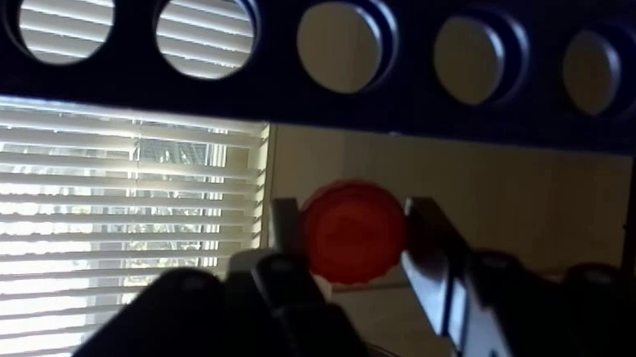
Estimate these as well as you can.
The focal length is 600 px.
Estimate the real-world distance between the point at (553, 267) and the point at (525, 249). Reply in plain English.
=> roughly 101 mm
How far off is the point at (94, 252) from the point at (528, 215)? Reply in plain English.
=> About 779 mm, straight-line.
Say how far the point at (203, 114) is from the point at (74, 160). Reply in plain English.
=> It comes to 553 mm.
